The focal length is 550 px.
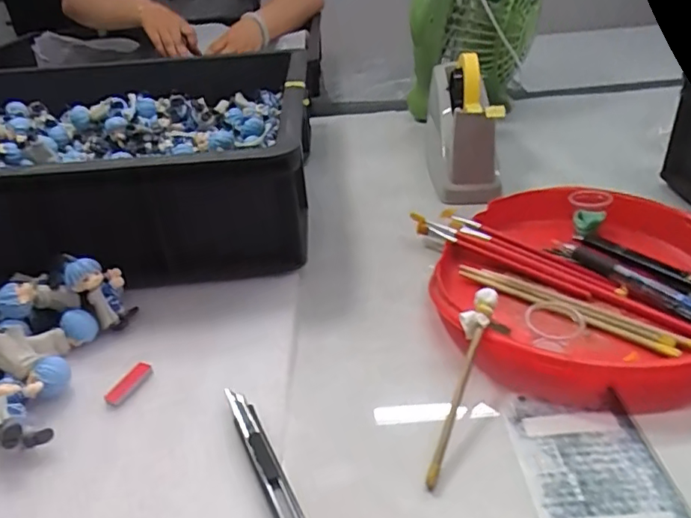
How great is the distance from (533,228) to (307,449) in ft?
1.074

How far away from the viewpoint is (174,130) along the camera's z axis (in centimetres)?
67.1

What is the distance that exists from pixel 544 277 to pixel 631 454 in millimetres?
173

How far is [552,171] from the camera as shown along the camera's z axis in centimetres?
67.3

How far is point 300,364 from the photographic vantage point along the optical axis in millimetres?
398

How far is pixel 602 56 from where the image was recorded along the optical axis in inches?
40.93

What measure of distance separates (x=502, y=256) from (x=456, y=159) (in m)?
0.152

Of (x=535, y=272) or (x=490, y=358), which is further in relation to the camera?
(x=535, y=272)

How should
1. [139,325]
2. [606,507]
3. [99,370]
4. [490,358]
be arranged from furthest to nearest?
[139,325] > [99,370] > [490,358] > [606,507]

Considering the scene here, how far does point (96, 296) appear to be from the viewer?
1.425 feet

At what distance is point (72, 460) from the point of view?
34.3 cm

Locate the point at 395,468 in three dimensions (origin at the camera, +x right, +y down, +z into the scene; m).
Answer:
(0.030, 0.126, 0.328)

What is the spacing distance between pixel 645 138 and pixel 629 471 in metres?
0.547

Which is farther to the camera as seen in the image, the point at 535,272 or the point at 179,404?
the point at 535,272

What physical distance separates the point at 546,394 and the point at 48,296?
1.248 ft

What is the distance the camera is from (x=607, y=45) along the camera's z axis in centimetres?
103.5

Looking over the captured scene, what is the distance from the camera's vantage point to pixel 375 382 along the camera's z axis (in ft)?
1.279

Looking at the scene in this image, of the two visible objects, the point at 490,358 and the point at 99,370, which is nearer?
the point at 490,358

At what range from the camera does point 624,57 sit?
3.446 ft

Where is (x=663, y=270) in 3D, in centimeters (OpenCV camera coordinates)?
(26.4, 1.0, 45.3)

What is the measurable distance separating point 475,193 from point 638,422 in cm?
32.4

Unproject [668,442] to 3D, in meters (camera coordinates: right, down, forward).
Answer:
(0.194, 0.111, 0.330)

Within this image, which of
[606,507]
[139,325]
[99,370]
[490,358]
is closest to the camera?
[606,507]
